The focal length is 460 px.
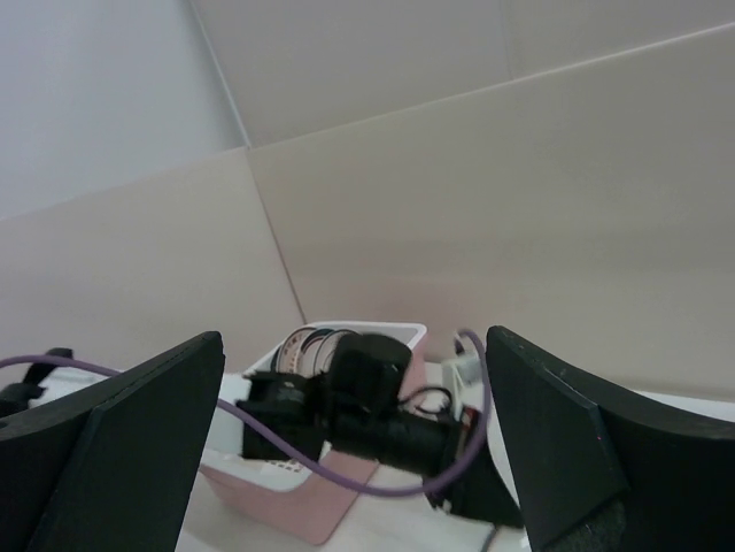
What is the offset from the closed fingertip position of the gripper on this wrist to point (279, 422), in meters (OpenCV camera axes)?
(-0.075, 0.108, 0.256)

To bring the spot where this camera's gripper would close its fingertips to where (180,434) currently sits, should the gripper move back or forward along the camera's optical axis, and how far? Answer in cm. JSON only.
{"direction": "back", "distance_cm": 3.5}

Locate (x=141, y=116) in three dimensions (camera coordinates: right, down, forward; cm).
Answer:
(-46.5, -33.2, 91.9)

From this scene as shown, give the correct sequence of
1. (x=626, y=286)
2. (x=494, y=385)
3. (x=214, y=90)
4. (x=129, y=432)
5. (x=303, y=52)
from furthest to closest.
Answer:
(x=214, y=90) → (x=303, y=52) → (x=626, y=286) → (x=494, y=385) → (x=129, y=432)

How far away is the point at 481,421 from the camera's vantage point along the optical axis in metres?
0.423

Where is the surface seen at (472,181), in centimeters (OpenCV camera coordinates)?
(18.0, -17.2, 79.3)

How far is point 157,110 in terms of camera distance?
37.33 inches

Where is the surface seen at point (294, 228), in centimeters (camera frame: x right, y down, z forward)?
(-18.2, -12.4, 110.4)

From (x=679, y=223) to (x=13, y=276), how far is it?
1.026 metres

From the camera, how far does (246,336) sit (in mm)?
1098

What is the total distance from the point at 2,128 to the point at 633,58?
96.7 cm

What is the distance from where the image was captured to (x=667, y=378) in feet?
2.459

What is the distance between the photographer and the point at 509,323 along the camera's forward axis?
88.0 cm

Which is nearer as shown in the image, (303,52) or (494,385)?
(494,385)

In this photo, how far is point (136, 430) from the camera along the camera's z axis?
3.68 inches

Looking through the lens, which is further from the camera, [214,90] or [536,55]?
[214,90]

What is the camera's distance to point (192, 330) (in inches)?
38.69

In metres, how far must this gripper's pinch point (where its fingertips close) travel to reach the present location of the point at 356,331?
0.815

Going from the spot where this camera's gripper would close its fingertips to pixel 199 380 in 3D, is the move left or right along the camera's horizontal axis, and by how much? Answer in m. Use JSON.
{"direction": "left", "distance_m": 0.043}

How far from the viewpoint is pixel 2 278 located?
2.343ft

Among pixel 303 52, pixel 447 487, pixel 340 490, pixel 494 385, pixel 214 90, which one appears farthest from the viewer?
pixel 214 90

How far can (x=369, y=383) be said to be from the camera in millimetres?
412

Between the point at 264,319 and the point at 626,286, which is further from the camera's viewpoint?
the point at 264,319

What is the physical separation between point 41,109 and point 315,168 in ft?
1.638

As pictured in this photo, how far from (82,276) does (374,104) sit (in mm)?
625

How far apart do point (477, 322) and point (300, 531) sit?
501mm

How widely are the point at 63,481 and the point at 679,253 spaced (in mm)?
778
